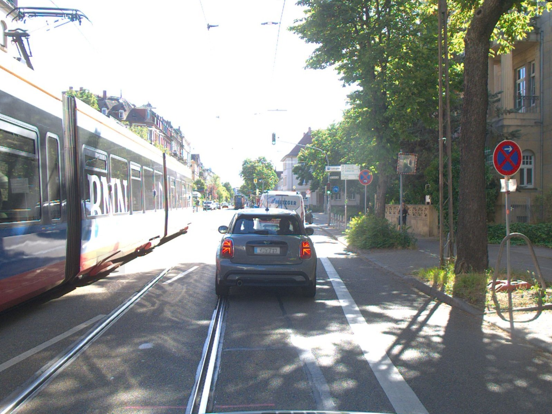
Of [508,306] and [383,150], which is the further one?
[383,150]

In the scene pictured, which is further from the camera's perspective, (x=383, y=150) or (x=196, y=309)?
(x=383, y=150)

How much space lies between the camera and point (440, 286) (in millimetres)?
10500

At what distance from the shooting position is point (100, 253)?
1079 cm

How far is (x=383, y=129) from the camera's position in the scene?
2030 centimetres

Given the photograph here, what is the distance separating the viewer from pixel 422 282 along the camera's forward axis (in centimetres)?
1127

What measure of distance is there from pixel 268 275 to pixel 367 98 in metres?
13.2

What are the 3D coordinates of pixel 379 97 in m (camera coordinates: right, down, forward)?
(3.71, -3.73, 19.89)

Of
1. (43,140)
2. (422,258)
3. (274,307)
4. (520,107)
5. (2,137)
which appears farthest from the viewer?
(520,107)

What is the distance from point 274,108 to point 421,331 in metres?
38.4

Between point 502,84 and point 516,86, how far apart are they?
3.33 metres

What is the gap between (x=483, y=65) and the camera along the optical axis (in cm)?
1111

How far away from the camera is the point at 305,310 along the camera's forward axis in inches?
322

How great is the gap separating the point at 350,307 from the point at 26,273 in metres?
4.59

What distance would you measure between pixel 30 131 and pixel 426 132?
19.9 m

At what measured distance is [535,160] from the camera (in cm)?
2731

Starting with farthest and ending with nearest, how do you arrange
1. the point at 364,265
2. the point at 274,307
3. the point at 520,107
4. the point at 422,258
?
the point at 520,107
the point at 422,258
the point at 364,265
the point at 274,307

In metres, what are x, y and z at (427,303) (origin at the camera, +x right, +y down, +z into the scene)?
(2.53, 1.53, 9.27)

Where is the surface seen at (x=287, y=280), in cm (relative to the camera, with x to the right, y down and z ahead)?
(18, 111, 881)

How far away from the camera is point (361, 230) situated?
69.1 ft

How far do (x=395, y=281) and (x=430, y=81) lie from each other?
11104 millimetres

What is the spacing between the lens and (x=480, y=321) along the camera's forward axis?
315 inches

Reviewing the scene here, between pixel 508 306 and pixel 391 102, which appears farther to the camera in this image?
pixel 391 102
